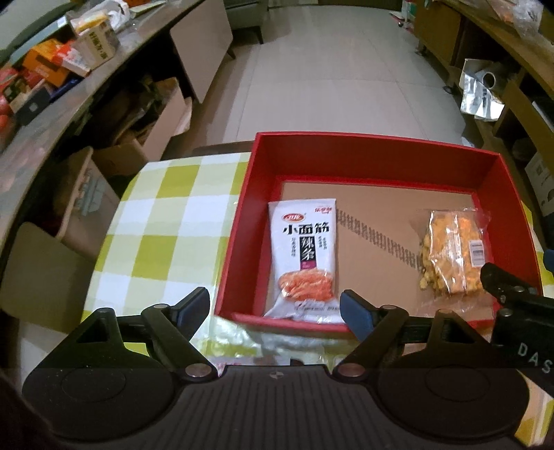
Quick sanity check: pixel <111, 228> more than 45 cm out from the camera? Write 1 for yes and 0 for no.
0
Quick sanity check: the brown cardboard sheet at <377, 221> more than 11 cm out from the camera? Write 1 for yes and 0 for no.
1
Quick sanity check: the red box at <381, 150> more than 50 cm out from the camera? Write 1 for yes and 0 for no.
0
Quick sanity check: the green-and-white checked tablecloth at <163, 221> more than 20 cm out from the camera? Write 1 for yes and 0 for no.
1
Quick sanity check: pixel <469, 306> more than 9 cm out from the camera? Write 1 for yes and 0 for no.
1
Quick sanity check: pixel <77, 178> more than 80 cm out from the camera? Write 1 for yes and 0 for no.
0
